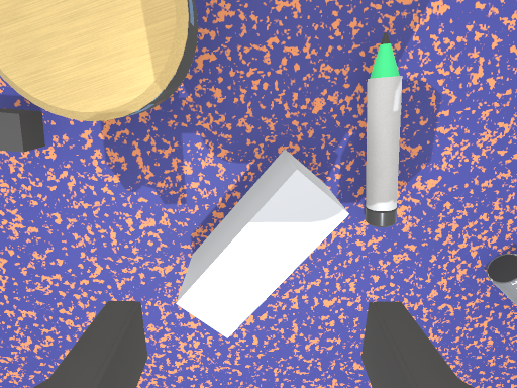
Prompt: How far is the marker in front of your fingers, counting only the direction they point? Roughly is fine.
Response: 75 mm

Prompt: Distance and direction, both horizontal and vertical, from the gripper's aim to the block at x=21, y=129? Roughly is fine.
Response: left 109 mm, up 55 mm

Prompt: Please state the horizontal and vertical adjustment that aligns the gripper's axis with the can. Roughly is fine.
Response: left 61 mm, up 86 mm

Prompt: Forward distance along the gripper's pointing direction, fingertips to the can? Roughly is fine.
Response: 54 mm

